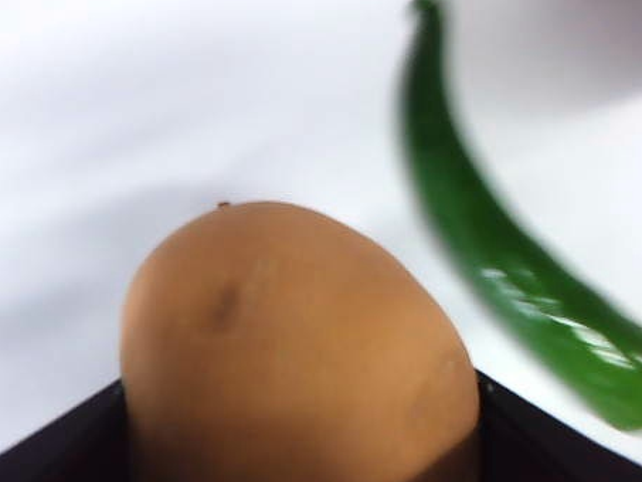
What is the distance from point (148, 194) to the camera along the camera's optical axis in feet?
0.675

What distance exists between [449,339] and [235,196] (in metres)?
0.115

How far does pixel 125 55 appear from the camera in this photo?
205 mm

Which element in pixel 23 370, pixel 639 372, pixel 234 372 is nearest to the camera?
pixel 234 372

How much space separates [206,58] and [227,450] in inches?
5.88

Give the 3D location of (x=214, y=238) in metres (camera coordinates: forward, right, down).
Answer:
(0.103, -0.017, 0.000)

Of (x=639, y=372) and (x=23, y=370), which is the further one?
(x=23, y=370)

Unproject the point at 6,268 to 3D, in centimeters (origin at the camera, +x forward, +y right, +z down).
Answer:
(20.2, -10.0, 0.9)

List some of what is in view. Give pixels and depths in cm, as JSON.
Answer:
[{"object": "cucumber", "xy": [519, 267], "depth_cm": 18.7}, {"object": "white table", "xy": [23, 132], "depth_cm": 20.2}, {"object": "potato", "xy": [292, 387], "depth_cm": 8.9}]

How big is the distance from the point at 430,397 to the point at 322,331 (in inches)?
0.78

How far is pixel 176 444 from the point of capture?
9.2cm

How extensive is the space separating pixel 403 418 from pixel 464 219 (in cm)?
11.3

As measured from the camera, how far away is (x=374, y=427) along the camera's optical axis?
9.0 cm

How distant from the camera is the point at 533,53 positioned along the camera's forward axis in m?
0.218

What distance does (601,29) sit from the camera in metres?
0.220

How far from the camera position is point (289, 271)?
3.83 inches

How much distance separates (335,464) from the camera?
0.088m

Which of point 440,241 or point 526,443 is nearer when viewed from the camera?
point 526,443
